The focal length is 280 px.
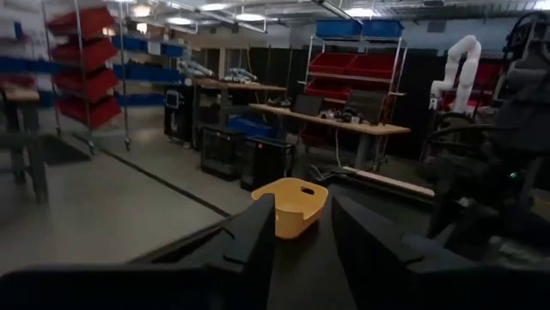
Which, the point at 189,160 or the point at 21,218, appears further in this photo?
the point at 189,160

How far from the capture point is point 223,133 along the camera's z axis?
2985 mm

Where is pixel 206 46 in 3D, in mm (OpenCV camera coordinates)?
(-1302, -2064, 5139)

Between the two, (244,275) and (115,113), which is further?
(115,113)

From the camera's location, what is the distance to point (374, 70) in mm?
3472

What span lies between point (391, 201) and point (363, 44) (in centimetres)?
356.3

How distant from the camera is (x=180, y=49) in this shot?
169.52 inches

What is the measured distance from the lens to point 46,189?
2.187m

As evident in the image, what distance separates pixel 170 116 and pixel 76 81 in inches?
47.61

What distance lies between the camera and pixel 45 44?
140.42 inches

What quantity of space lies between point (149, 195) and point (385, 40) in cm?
328.3

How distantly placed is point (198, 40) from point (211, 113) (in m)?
2.176

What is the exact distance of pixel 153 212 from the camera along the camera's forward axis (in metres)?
2.191

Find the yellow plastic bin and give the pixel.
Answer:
[290,205]

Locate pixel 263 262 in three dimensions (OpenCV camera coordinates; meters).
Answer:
(-0.004, 0.029, 0.077)

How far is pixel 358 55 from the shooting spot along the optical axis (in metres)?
3.545

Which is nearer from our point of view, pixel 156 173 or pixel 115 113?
pixel 156 173

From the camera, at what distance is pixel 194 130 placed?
386.0 centimetres
